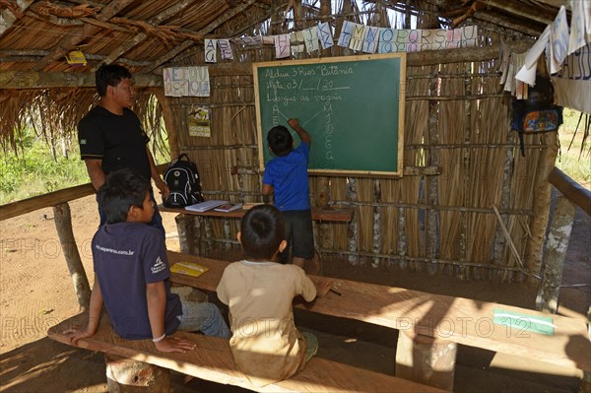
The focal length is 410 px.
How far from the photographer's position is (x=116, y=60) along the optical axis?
14.1ft

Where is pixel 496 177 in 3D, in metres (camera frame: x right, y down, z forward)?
(2.08, -0.19, 4.19)

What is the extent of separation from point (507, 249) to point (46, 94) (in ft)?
17.1

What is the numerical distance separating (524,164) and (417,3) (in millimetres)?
1919

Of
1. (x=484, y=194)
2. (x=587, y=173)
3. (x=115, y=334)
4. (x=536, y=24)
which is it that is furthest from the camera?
(x=587, y=173)

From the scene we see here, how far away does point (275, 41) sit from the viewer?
4445 millimetres

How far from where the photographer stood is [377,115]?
4312mm

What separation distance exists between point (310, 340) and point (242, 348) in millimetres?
517

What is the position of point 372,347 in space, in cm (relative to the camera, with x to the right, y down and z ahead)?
(66, 128, 347)

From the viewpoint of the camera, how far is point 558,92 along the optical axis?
106 inches

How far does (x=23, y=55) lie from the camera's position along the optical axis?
347cm

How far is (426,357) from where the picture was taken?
2.26m

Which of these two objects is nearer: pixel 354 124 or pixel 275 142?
pixel 275 142

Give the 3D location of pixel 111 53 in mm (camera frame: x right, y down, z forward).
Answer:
(-1881, -1463, 4164)

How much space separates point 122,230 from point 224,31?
337 centimetres

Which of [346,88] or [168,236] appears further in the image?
[168,236]

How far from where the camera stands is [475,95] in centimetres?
404

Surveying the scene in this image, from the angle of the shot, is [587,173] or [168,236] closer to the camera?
[168,236]

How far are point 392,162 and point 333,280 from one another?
195 centimetres

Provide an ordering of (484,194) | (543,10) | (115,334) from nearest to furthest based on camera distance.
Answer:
(115,334) < (543,10) < (484,194)

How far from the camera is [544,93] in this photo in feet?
12.0

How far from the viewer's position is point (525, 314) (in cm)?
235

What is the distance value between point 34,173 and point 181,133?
5.98 m
